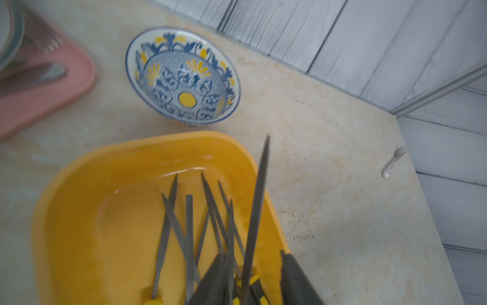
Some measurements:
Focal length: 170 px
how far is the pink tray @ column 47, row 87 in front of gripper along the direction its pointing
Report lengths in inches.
4.7 inches

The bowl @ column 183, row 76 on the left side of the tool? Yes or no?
yes

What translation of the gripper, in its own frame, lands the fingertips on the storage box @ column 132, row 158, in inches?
left: 3.9 inches, up: 0.8 inches and forward: 2.7 inches

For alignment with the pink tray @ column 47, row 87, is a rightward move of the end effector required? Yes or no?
no

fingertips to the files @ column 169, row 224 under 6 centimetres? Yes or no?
no

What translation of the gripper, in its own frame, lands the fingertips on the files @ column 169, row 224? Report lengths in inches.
left: 3.3 inches, down: 2.1 inches and forward: 2.8 inches

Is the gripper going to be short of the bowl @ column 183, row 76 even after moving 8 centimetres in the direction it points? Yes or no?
yes

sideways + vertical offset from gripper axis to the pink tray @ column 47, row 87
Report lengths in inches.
left: 7.8 inches and up: 2.8 inches

